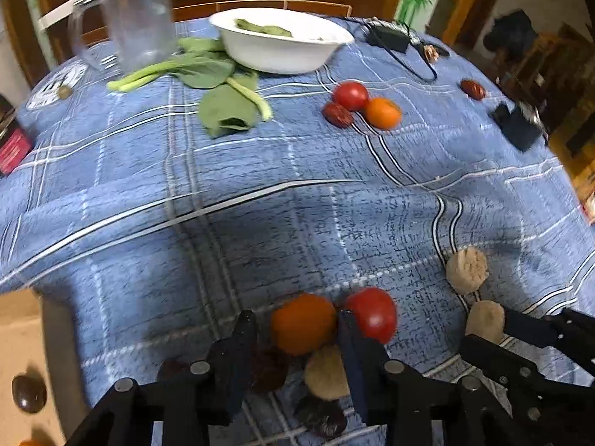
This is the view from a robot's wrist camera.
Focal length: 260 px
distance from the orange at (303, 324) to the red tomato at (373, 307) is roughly 4 centimeters
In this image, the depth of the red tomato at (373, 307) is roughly 12 centimeters.
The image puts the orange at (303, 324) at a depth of 11 centimeters.
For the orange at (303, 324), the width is 3 centimeters.
